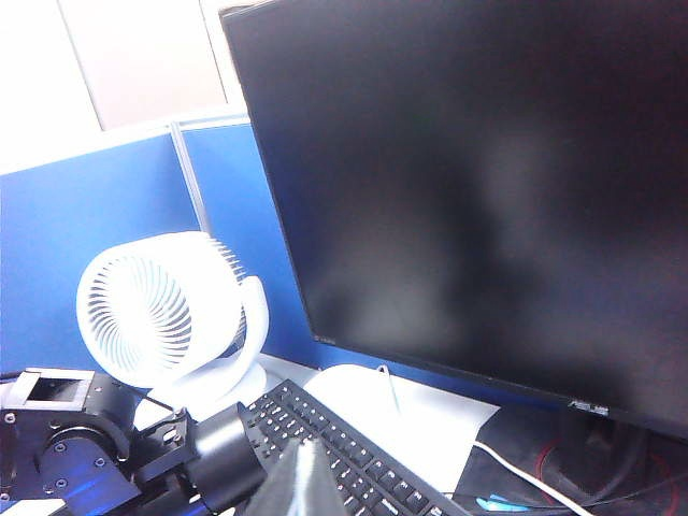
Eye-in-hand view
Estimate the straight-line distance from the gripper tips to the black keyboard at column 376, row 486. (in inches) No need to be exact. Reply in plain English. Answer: The black keyboard lies roughly 17 inches from the fingertips.
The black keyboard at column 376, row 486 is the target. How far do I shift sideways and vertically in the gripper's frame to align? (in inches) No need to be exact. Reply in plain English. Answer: Aligning the claw with the black keyboard at column 376, row 486 in the end effector's frame takes 1 inch to the right and 15 inches down.
